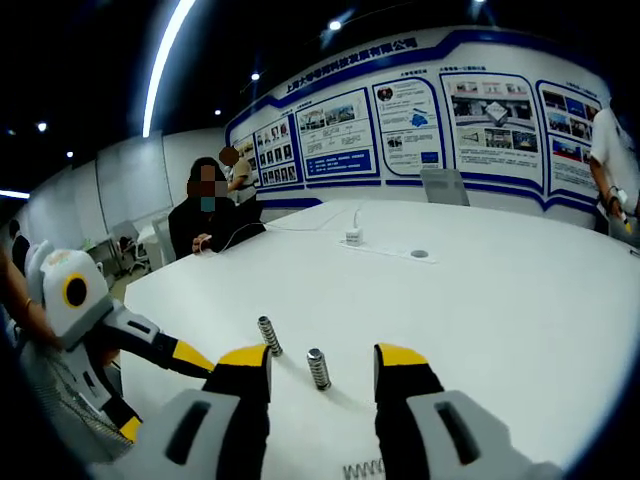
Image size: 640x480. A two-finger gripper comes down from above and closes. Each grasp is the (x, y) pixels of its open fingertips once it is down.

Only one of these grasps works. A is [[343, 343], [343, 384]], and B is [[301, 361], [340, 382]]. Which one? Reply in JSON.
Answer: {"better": "B", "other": "slips"}

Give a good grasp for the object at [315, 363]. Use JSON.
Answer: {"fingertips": [[301, 376], [338, 367]]}

